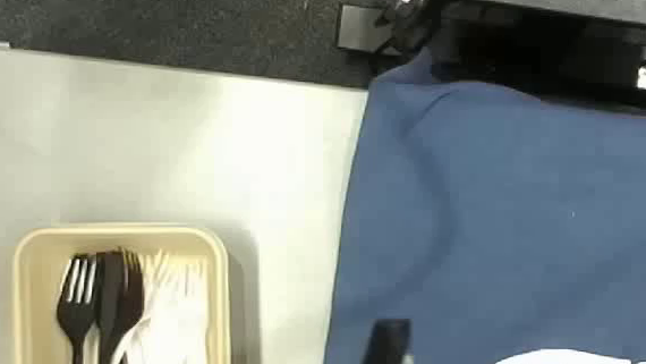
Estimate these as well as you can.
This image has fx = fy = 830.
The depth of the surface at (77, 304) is 667 mm.
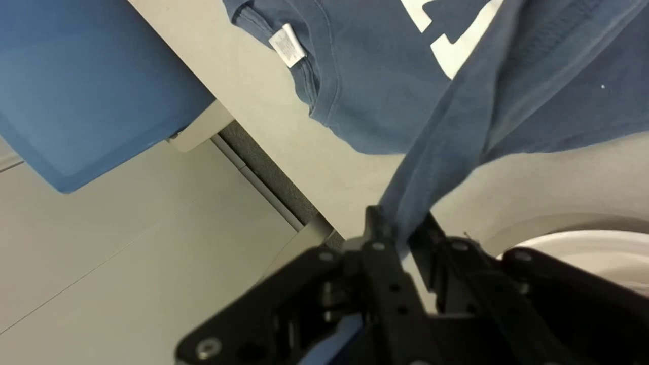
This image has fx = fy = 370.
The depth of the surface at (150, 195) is 1487 mm.
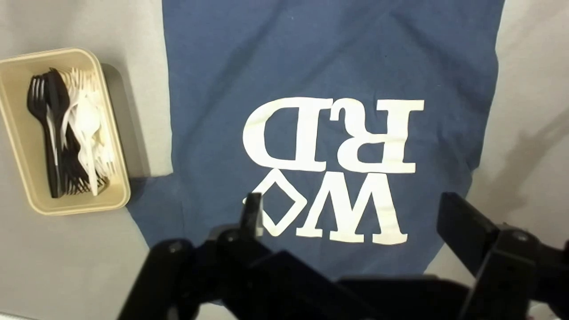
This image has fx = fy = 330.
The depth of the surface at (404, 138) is 462 mm.
